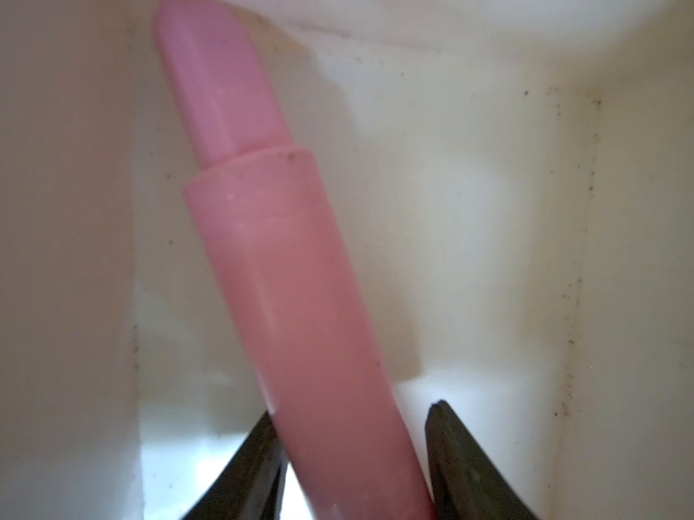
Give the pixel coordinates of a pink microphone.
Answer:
(286, 293)

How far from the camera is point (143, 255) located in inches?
3.80

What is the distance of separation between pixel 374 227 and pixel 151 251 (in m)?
0.075

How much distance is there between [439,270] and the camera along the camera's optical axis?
0.366ft

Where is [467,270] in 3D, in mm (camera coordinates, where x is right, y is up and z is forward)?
(48, -4, 114)

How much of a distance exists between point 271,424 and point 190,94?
0.083 metres

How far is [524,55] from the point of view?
97 mm

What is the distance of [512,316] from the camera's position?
0.122m

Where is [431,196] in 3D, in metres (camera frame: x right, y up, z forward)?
(0.031, 0.022, 0.105)

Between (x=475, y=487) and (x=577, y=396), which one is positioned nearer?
(x=475, y=487)

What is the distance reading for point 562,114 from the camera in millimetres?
109

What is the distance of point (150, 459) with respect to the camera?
10.9 cm

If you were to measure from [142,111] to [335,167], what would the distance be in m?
0.059

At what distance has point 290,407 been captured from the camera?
0.239ft

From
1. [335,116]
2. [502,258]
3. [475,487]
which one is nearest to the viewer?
[475,487]

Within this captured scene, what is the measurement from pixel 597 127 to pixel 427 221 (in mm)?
78

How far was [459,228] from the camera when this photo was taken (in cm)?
10.9

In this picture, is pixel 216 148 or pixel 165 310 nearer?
pixel 216 148
